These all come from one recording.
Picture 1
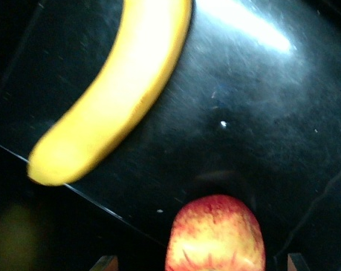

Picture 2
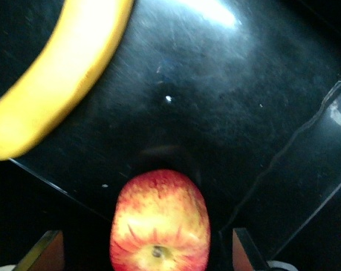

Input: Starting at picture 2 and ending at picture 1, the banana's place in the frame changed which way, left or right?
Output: right
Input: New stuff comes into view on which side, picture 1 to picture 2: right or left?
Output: right
